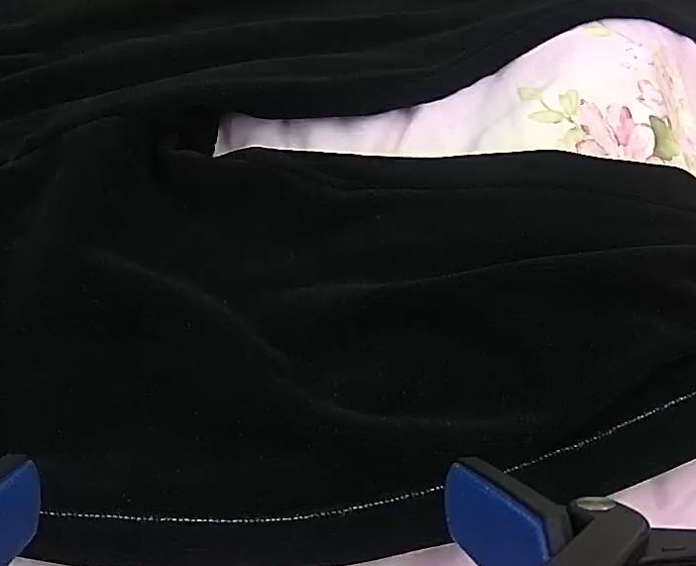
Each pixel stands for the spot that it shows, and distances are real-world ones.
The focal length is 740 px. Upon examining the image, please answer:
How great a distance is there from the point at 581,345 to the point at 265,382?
177 millimetres

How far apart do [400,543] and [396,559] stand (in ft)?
0.040

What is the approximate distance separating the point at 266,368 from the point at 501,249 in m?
0.158

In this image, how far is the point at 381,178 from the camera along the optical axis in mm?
461

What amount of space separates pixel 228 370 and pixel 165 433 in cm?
4.6

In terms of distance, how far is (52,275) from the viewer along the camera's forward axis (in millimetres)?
381

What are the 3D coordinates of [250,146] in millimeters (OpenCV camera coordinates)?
(-66, -94, 499)

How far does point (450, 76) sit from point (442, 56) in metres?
0.023

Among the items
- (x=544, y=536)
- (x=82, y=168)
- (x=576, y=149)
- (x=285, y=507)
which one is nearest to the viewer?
(x=544, y=536)

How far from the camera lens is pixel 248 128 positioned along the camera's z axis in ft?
1.665

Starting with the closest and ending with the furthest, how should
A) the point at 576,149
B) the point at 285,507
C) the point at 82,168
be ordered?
the point at 285,507, the point at 82,168, the point at 576,149

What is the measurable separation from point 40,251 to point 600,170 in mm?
358

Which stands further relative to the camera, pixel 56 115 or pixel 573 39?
pixel 573 39

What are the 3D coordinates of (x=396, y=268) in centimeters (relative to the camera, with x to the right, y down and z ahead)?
(2.8, -0.9, 42.3)

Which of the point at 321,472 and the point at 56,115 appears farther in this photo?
the point at 56,115

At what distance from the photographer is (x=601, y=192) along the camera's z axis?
18.19 inches

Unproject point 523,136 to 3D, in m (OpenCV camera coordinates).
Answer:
(0.124, -0.100, 0.496)

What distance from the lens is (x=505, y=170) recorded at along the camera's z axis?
46.5 centimetres

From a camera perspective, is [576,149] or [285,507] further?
[576,149]

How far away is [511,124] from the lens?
507 mm

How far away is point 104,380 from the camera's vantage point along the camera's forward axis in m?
0.364

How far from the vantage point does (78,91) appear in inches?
19.04

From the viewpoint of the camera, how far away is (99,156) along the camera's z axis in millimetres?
423
